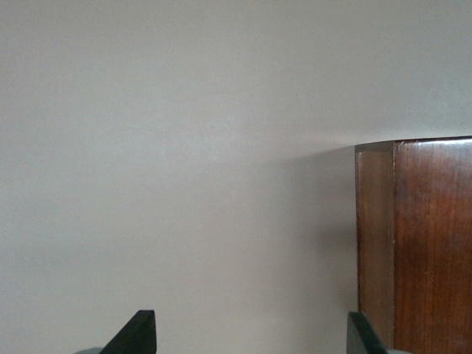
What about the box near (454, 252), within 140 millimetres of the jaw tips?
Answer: no
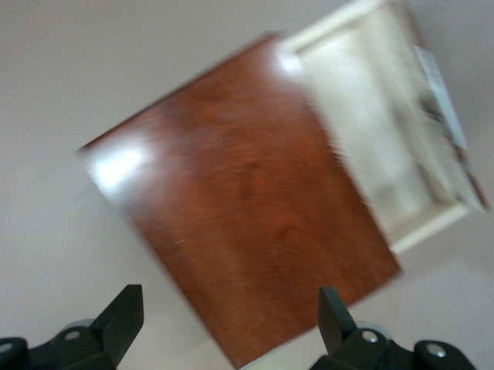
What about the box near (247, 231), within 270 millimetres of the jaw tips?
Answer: yes
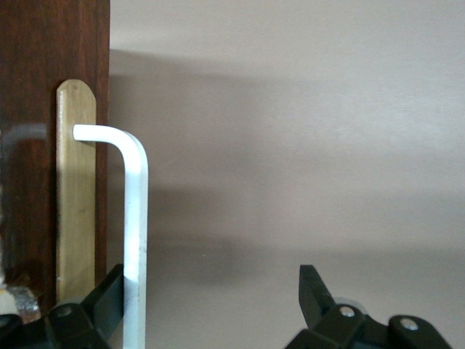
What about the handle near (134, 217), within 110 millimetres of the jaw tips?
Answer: yes
